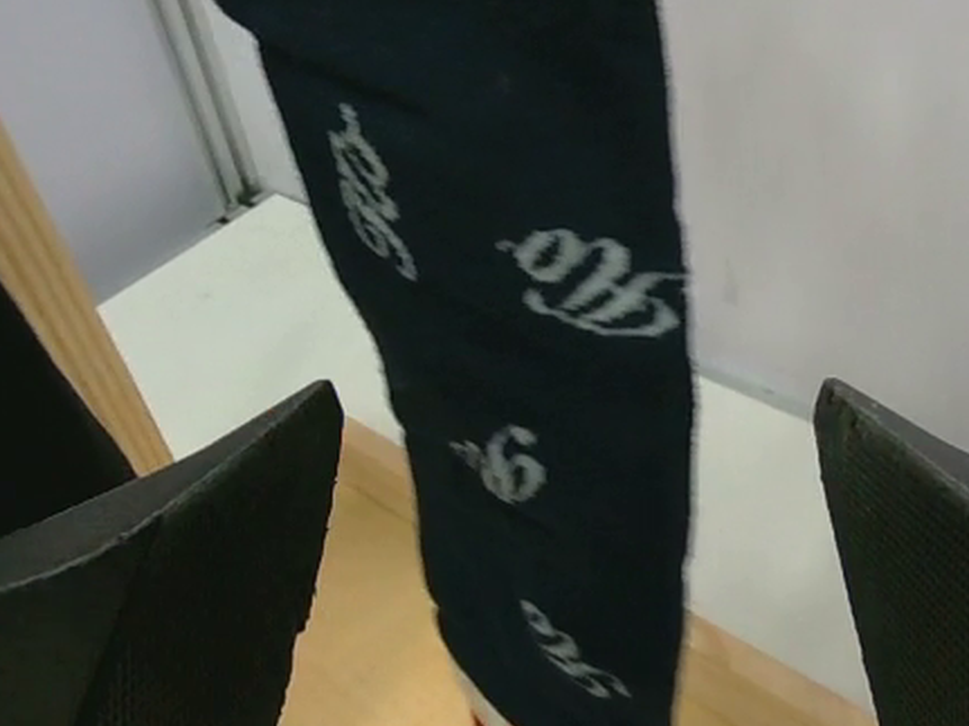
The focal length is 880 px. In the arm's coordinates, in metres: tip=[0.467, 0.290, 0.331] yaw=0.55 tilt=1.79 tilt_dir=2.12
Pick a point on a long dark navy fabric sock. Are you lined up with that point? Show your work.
Long dark navy fabric sock: pixel (464, 64)
Where the gripper would land if lowered straight down: (588, 650)
Offset right in the image ≈ -0.015 m
Offset up in the image ≈ 0.022 m
Image right, in the arm's axes = (cos(yaw), sin(yaw)) = (cos(0.55), sin(0.55)) = (0.853, 0.523)
Image up, in the arm's axes = (-sin(yaw), cos(yaw)) = (-0.523, 0.853)
Move = offset right · image right + offset up · image up = -0.015 · (0.853, 0.523) + 0.022 · (-0.523, 0.853) = (-0.024, 0.011) m
Goal = tip + move = (0.467, 0.290) + (-0.024, 0.011) = (0.443, 0.301) m
Length of the move = √((-0.024)² + 0.011²) = 0.026 m
Lined up (within 0.02 m)? 0.026 ≥ 0.02, so no
